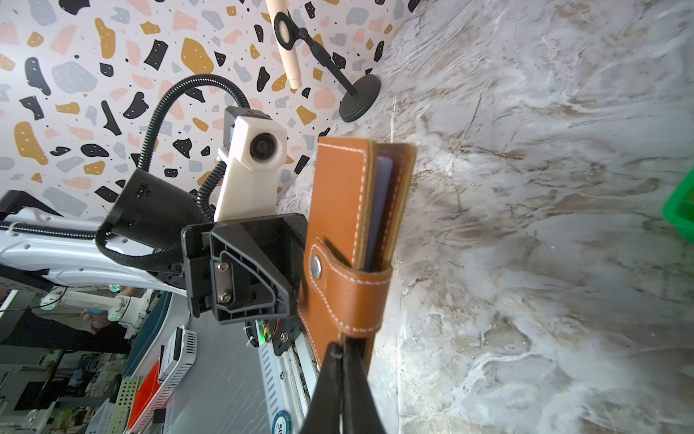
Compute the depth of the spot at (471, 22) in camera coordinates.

That's 41.9 cm.

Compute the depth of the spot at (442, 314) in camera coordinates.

That's 26.1 cm.

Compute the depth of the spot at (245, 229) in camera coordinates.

That's 18.5 cm.

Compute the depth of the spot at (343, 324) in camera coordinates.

That's 8.6 cm.

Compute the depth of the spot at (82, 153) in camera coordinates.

That's 50.6 cm.

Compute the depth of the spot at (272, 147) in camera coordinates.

That's 18.6 cm.

